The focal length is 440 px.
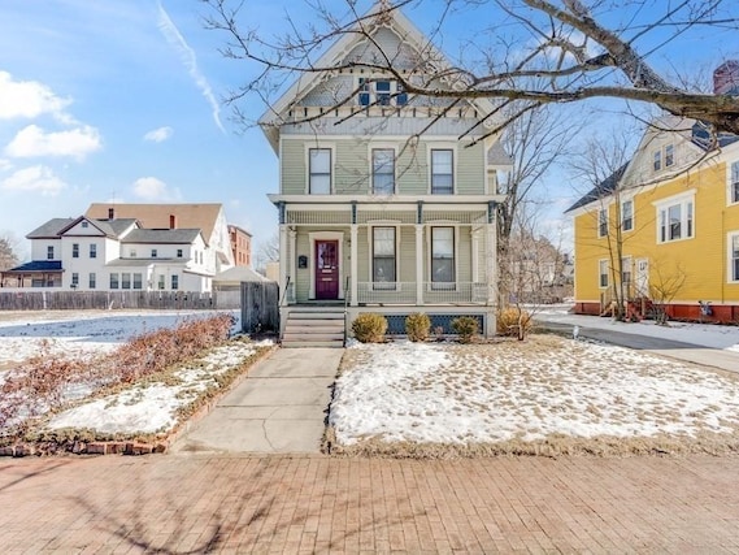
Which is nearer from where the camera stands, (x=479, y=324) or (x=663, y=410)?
(x=663, y=410)

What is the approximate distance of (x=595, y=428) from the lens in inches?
207

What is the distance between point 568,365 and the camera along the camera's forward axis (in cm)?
881

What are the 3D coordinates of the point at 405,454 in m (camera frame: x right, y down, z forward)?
(0.38, 1.85, 4.60)

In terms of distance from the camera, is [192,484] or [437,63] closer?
[192,484]

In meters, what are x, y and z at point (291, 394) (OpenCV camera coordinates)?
(-1.26, 1.89, 7.06)

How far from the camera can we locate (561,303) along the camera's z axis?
4197 cm

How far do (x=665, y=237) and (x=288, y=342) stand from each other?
18.6 metres

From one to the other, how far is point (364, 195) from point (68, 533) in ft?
38.2

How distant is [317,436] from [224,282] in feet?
128

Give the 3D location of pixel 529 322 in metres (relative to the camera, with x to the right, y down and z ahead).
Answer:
(4.64, 1.32, 12.78)

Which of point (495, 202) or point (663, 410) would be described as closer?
point (663, 410)

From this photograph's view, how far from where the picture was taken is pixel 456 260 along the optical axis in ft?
49.9

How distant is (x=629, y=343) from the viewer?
12.5 m

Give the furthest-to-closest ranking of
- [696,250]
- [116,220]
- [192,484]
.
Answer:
[116,220], [696,250], [192,484]

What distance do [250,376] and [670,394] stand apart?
22.9ft

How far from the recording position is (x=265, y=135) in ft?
50.0

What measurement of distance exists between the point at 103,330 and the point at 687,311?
2439 cm

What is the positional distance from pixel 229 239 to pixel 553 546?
56238mm

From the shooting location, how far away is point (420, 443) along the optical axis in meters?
4.81

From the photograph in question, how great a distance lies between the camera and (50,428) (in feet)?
16.4

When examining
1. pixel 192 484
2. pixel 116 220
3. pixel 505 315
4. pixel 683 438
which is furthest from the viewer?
pixel 116 220

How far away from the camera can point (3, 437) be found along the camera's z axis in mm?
4870
